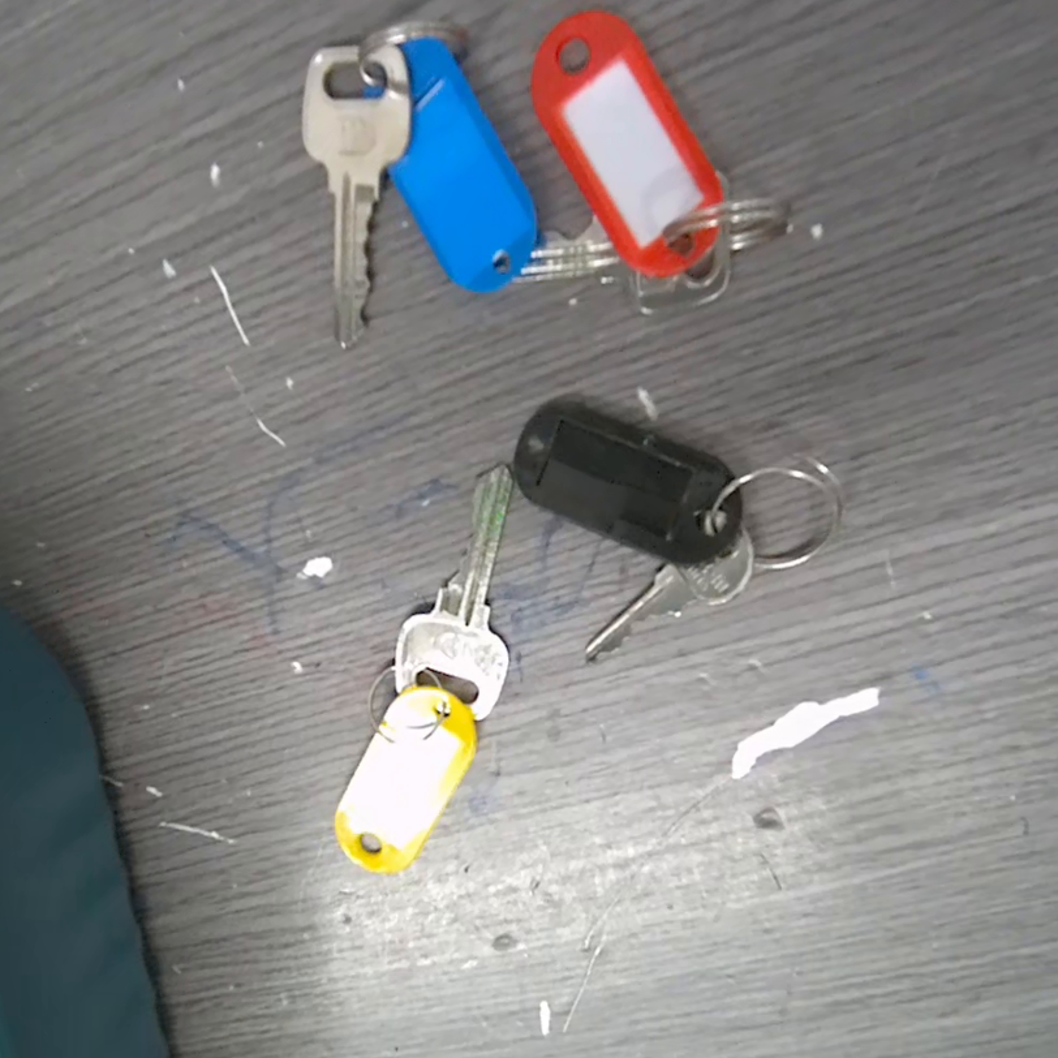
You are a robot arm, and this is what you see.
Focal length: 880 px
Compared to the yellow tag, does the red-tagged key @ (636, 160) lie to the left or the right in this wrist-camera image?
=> right
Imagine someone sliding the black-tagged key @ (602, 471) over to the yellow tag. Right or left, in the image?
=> left
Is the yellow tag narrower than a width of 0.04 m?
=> yes
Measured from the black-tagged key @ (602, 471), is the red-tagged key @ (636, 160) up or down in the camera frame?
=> up
